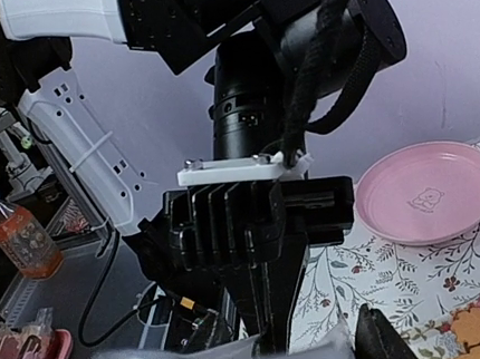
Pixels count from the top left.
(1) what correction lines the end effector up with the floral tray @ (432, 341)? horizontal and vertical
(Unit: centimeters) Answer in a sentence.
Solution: Slide 14 cm right and 22 cm down.
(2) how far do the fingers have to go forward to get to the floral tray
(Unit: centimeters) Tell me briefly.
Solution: About 13 cm, forward only.
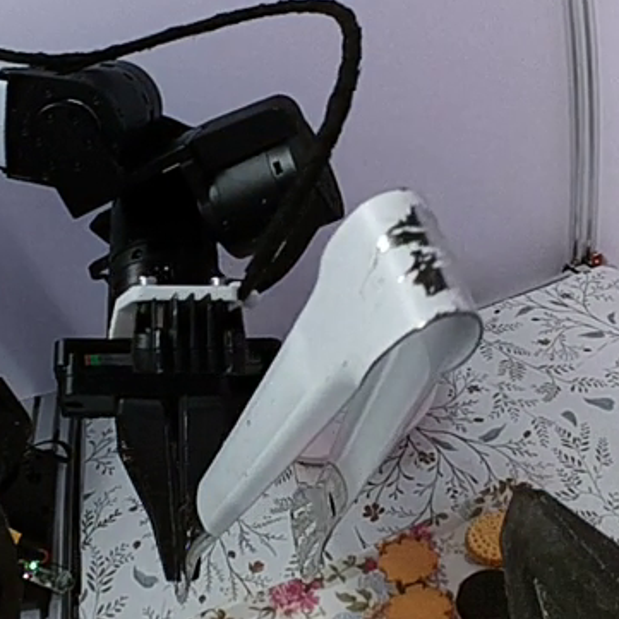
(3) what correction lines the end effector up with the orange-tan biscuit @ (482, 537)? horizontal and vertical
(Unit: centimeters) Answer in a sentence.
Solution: Slide 17 cm right and 27 cm down.
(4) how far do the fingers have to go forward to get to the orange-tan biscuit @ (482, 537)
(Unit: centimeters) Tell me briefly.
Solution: About 18 cm, forward only.
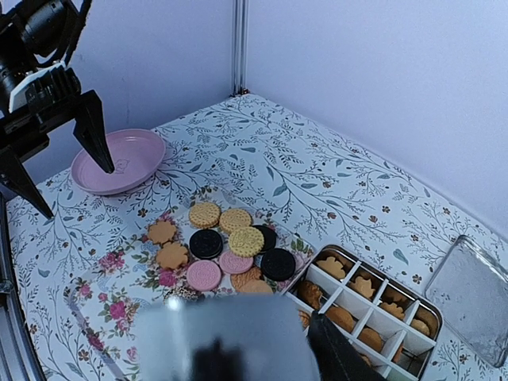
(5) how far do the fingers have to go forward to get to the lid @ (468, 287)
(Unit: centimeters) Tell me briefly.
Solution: About 15 cm, forward only.
